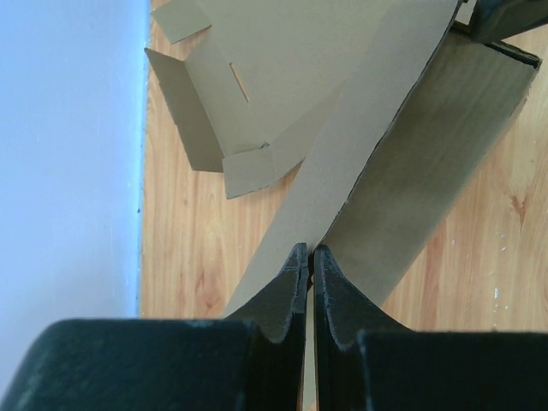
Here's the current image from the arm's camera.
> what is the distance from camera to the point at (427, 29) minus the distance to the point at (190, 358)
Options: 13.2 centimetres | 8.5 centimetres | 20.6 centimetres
8.5 centimetres
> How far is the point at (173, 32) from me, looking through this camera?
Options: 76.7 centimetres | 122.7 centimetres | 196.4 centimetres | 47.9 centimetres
47.9 centimetres
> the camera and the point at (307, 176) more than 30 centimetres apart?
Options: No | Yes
No
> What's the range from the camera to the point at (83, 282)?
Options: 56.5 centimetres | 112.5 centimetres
56.5 centimetres
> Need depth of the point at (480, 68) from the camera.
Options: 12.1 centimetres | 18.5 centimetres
12.1 centimetres
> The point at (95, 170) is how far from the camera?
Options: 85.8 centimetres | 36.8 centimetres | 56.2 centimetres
56.2 centimetres
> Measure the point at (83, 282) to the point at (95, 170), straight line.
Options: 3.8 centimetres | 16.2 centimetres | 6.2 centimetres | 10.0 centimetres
16.2 centimetres
